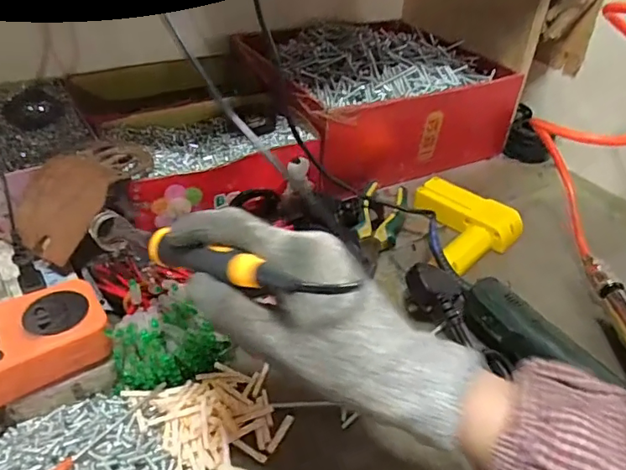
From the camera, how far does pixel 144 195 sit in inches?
18.73

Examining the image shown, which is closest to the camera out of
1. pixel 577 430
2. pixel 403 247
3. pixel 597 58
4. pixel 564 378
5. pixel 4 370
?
pixel 577 430

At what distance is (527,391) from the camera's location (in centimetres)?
24.6

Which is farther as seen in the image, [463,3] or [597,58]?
[463,3]

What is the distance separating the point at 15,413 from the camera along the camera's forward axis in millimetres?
349

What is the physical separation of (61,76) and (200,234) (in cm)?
46.7

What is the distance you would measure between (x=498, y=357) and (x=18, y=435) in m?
0.342

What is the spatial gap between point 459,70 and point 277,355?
1.768ft

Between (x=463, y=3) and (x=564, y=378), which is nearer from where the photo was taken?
(x=564, y=378)

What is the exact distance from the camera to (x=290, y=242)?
26.1cm

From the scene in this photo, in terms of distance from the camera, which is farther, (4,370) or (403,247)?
(403,247)

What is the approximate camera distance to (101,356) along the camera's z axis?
0.359 metres

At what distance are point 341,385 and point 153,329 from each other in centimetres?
17.3

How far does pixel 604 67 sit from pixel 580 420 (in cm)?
54.4

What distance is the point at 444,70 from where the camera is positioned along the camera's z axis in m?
0.663

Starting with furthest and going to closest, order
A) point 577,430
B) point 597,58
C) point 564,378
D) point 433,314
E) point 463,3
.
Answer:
point 463,3
point 597,58
point 433,314
point 564,378
point 577,430

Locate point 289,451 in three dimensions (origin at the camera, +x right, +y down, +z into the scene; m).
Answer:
(-0.016, 0.149, 0.360)

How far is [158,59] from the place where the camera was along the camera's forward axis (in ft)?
2.217

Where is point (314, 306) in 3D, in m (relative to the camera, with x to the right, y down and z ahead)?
(0.001, 0.035, 0.254)

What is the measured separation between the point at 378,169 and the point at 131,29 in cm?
35.0

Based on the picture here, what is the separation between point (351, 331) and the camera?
25.2cm

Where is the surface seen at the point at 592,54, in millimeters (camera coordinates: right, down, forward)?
(343, -222, 641)

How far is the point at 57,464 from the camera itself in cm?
32.9
